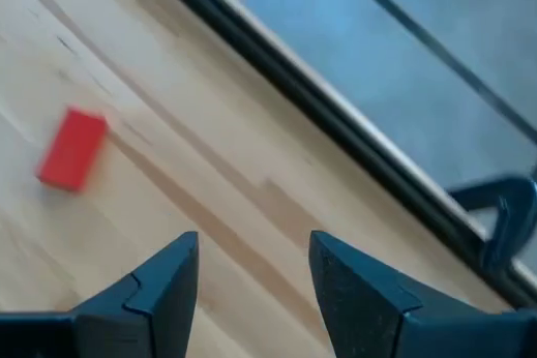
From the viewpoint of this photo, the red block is 25.1 centimetres away.
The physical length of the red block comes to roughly 6.4 centimetres.
